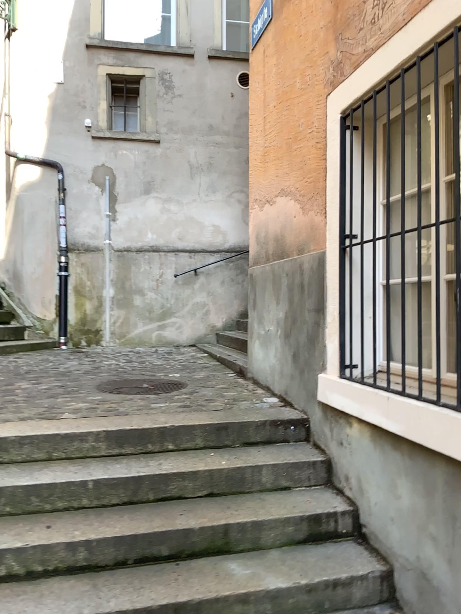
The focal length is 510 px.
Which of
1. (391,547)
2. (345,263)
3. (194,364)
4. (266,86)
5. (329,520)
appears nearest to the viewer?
(391,547)

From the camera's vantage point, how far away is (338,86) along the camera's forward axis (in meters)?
2.70

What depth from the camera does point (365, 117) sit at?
2.76 metres

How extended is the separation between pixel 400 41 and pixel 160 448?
93.0 inches

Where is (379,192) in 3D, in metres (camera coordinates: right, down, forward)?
(0.80, -0.61, 2.75)

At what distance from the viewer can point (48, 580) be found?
85.0 inches

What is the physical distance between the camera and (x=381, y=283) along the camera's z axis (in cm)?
246

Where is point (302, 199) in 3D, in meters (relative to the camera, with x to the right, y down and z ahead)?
(0.44, -0.66, 3.19)

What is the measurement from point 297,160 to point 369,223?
75cm

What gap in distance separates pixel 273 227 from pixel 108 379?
1812mm

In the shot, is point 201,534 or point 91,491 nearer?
point 201,534

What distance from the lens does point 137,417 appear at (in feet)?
10.1

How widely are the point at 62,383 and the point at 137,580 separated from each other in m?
2.12

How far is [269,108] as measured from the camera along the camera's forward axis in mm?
3873

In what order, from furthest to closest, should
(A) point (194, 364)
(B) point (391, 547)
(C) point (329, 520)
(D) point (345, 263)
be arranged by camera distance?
(A) point (194, 364) → (D) point (345, 263) → (C) point (329, 520) → (B) point (391, 547)

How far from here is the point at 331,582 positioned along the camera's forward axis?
219 cm

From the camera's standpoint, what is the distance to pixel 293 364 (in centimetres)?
334

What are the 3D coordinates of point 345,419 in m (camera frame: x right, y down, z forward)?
(0.59, 0.59, 2.66)

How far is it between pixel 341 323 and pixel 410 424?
2.76 feet

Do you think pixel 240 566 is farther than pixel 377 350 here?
No

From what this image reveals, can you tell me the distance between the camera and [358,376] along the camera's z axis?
8.70 feet

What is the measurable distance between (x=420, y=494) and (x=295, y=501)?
0.76 meters

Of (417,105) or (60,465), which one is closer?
(417,105)
